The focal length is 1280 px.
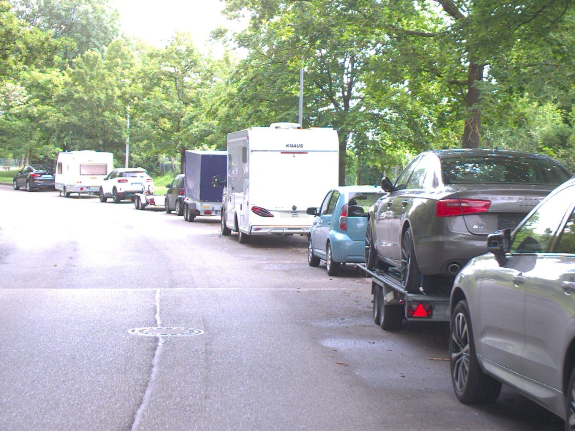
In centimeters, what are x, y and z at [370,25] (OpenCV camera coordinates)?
(236, -537, 3652)

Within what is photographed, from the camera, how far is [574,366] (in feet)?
21.7

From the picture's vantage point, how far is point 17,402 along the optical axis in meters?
8.93

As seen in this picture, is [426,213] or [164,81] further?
[164,81]

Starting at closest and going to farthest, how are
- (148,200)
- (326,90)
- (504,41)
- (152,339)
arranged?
(152,339) < (504,41) < (326,90) < (148,200)

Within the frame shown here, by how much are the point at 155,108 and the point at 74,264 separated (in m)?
42.9

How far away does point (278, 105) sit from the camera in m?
43.7

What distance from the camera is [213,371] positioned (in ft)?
34.7

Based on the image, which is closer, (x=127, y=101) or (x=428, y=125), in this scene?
(x=428, y=125)

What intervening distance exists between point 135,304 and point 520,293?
9152mm

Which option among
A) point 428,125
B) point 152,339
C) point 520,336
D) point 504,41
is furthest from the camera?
point 428,125

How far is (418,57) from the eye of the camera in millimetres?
34353

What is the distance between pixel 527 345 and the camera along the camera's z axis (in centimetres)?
739

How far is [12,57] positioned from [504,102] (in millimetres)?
13684

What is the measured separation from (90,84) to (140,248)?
51591 mm

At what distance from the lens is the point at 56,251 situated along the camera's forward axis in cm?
2744

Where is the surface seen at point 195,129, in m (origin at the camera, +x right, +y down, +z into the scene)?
(-4.22, -3.91, 58.92)

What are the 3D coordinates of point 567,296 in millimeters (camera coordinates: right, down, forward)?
(1471, 421, 6752)

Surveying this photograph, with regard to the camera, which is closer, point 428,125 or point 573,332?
point 573,332

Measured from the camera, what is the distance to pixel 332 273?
72.9 ft

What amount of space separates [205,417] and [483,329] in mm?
1950

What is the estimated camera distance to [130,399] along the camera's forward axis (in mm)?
9136

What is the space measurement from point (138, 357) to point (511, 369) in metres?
4.30
